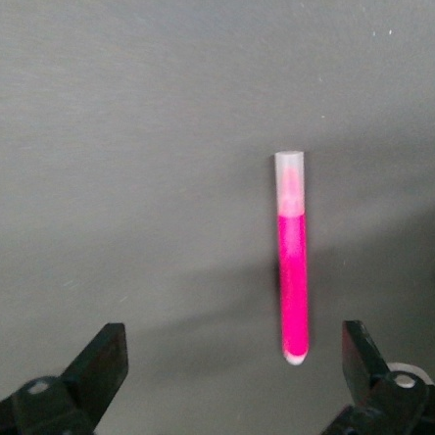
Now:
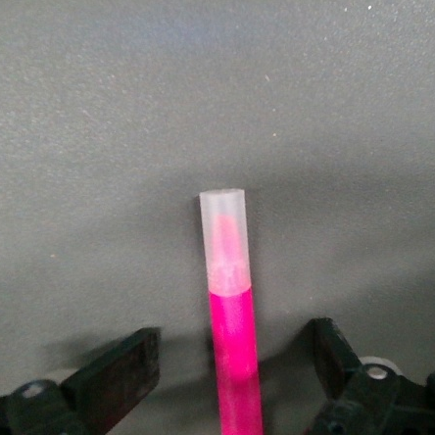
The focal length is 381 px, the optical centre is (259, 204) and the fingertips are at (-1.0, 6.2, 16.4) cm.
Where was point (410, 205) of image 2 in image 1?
[409, 164]
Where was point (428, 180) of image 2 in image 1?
[423, 148]
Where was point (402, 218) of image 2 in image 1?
[404, 174]
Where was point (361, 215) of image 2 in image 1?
[376, 170]
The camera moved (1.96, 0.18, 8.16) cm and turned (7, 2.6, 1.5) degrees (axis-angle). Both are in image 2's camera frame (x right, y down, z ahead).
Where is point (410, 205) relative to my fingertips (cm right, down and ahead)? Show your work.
In image 1: (409, 164)
Lens distortion: small
Corrected for the turn = (409, 164) rotated by (-7, -2.6, -1.5) degrees = (388, 207)
Disparity in x = 388 - 410 = -22 px
Pixels from centre = 388 - 259 = 129 px
Depth = (focal length × move right - pixels from centre × move ahead) / disparity = (381 × 1.96 - 129 × 8.16) / (-22) = (746.76 - 1052.64) / (-22) = -305.88 / (-22) = 13.9 cm
Right of the camera = (x - centre x) × depth / focal length = (410 - 259) × 13.9 / 381 = 5.5 cm
Down from the camera = (y - centre y) × depth / focal length = (205 - 204) × 13.9 / 381 = 0.0 cm
Offset = (right, down, depth) - fingertips = (5.5, 0.0, 13.9) - (-1.0, 6.2, 16.4) = (6.5, -6.2, -2.5) cm
Between the fingers? no
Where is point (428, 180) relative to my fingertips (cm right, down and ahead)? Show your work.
In image 1: (423, 148)
Lens distortion: small
Corrected for the turn = (423, 148) rotated by (-7, -2.6, -1.5) degrees = (400, 192)
Disparity in x = 400 - 428 = -28 px
Pixels from centre = 400 - 259 = 141 px
Depth = (focal length × move right - pixels from centre × move ahead) / disparity = (381 × 1.96 - 141 × 8.16) / (-28) = (746.76 - 1150.56) / (-28) = -403.8 / (-28) = 14.4 cm
Right of the camera = (x - centre x) × depth / focal length = (428 - 259) × 14.4 / 381 = 6.4 cm
Down from the camera = (y - centre y) × depth / focal length = (180 - 204) × 14.4 / 381 = -0.9 cm
Offset = (right, down, depth) - fingertips = (6.4, -0.9, 14.4) - (-1.0, 6.2, 16.4) = (7.4, -7.1, -2.0) cm
Between the fingers? no
